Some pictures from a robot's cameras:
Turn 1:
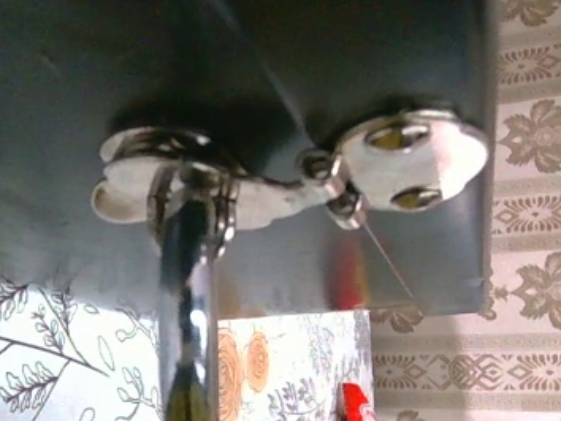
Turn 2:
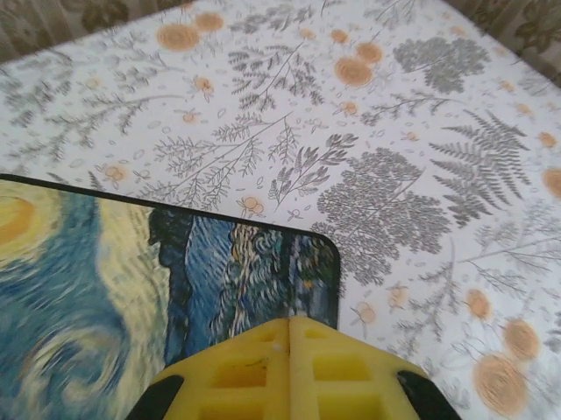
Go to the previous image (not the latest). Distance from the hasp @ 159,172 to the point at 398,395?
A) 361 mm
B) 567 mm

B

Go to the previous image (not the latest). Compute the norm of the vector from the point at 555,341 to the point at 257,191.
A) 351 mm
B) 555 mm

B

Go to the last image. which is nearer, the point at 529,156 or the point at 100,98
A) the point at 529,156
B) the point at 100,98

B

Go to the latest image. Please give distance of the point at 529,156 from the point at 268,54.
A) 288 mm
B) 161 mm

A

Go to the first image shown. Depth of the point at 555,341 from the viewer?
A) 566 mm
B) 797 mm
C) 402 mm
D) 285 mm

A

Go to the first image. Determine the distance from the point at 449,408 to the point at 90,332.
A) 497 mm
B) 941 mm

A

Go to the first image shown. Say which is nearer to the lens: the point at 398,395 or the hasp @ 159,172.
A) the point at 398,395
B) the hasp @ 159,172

B

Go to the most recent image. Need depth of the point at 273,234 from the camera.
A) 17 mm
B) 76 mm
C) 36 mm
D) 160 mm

D

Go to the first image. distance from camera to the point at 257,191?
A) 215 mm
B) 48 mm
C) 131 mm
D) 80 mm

D

